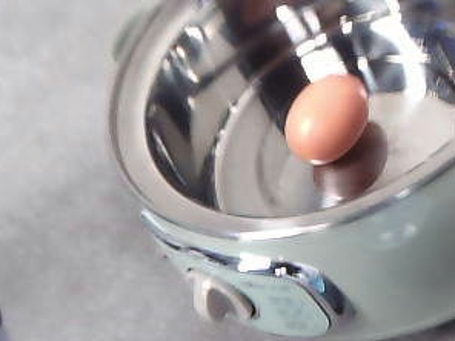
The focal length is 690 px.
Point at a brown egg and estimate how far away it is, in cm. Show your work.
Pixel: (329, 111)
Edges: (293, 152), (362, 84)
Size in the image = √((362 - 293)² + (152 - 84)²) = 97 px
Physical size ≈ 5.5 cm
Distance from the camera = focal length · physical size / size in the image = 690 · 5.5 / 97 = 39.1 cm
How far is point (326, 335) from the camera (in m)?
0.355
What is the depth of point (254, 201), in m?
0.426
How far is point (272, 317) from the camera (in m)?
0.343
